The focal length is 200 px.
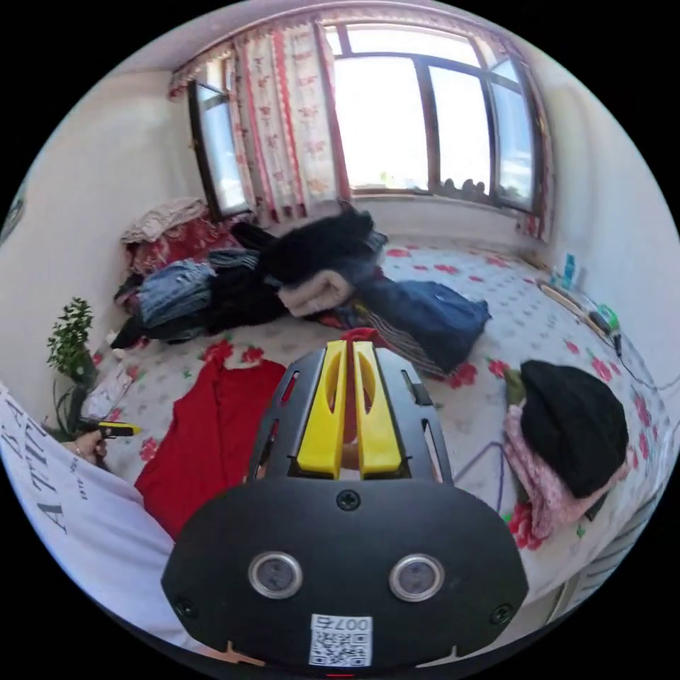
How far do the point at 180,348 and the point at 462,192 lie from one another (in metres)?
2.418

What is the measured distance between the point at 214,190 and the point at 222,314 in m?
1.294

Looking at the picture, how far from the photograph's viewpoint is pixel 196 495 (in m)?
0.298

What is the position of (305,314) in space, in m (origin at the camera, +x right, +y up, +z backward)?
(-0.129, 0.117, -0.703)

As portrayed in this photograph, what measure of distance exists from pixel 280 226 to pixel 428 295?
160.2 cm

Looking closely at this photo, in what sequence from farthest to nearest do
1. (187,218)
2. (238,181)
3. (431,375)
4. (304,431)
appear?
1. (238,181)
2. (187,218)
3. (431,375)
4. (304,431)

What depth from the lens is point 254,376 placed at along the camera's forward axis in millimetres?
562

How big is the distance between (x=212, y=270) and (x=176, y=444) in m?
0.710

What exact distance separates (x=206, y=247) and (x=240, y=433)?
5.135 feet

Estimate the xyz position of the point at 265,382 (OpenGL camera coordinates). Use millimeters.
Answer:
(-215, -103, -537)

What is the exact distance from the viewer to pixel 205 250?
126.4 cm

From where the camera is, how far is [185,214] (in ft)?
3.454

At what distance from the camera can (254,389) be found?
526 mm

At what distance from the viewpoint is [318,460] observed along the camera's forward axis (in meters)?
0.061

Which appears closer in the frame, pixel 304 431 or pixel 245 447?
pixel 304 431

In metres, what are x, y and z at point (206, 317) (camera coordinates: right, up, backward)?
(-0.593, 0.127, -0.753)

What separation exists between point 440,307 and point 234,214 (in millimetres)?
1954

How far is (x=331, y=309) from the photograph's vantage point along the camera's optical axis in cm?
68.4

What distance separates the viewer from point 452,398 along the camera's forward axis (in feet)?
1.478

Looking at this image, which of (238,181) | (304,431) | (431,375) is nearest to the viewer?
(304,431)

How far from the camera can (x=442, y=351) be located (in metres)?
0.416

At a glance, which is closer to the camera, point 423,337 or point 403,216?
point 423,337

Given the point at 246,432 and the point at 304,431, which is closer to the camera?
the point at 304,431
